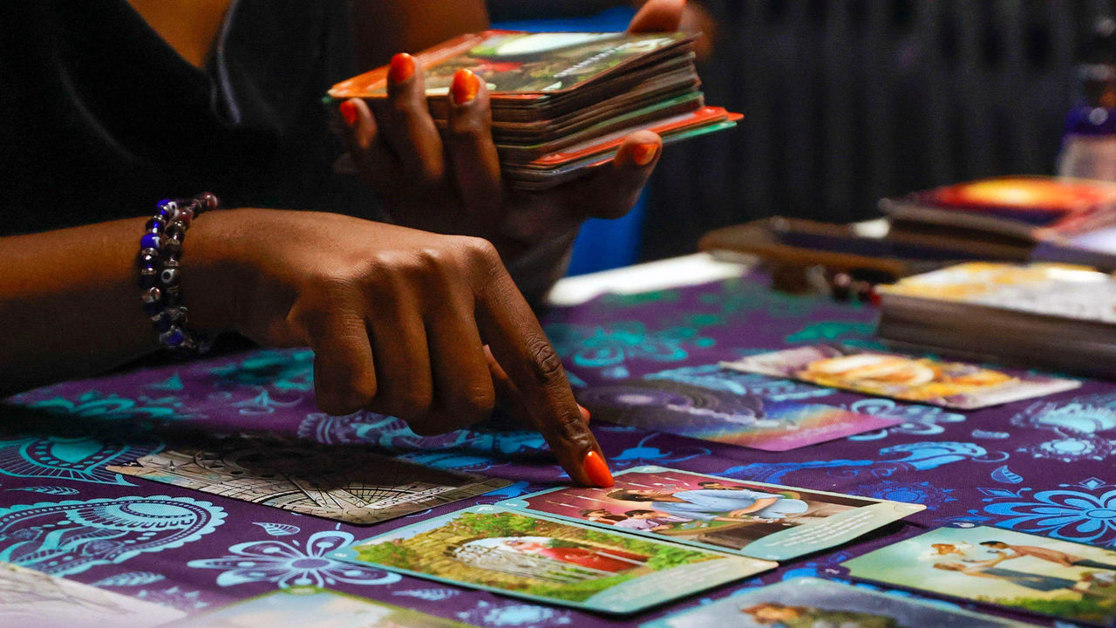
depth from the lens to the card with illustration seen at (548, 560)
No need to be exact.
Roughly 19 inches from the viewpoint.

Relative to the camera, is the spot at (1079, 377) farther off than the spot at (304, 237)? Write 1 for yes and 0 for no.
1

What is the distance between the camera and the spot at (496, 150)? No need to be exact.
It's 27 inches away.

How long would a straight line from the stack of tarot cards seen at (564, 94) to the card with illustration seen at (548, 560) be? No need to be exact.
approx 8 inches

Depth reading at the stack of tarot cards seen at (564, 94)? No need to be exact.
25 inches.

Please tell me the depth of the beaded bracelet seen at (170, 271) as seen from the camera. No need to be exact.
24 inches or so.

